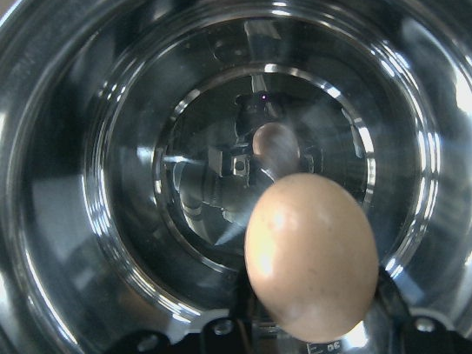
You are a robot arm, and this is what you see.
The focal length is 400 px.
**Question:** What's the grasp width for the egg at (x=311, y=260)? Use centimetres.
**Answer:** 4.8 centimetres

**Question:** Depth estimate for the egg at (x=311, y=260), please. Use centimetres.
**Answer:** 12.7 centimetres

